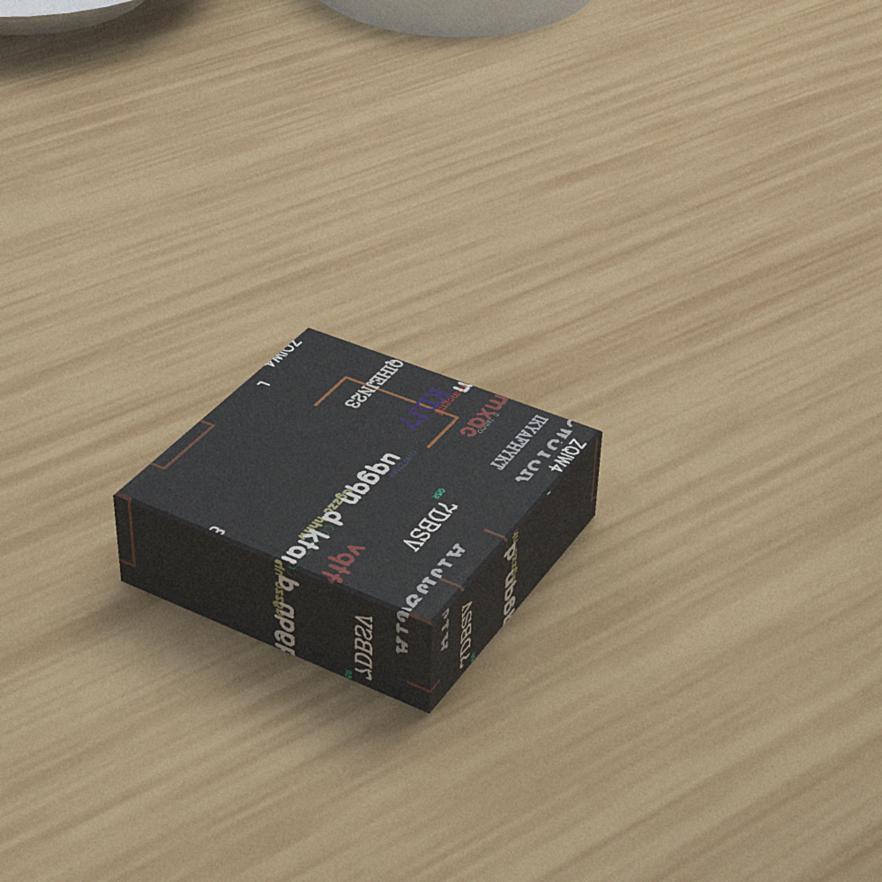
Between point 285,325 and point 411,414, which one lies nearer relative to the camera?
point 411,414

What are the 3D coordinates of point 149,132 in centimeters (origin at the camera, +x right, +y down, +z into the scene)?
(-9.3, -9.8, 63.9)

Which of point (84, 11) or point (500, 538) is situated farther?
point (84, 11)

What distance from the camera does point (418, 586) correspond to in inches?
16.79

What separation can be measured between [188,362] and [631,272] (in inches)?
5.21

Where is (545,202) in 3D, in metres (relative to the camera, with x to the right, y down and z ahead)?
(0.032, -0.073, 0.610)

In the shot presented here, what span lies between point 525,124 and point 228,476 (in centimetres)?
23.6

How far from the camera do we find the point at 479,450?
46.5 cm

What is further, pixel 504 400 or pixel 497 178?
pixel 497 178

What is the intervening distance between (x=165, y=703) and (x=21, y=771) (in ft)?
0.113

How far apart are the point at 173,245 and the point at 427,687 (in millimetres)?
205

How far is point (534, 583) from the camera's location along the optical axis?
18.32 inches

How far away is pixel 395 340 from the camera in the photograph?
21.60 inches

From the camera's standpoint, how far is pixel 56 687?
17.23 inches

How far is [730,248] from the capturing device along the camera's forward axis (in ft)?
1.941

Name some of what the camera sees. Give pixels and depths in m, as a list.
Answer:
- box [361, 514]: 0.445 m

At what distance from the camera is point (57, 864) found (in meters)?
0.398

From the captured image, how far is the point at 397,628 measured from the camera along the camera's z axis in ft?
1.390
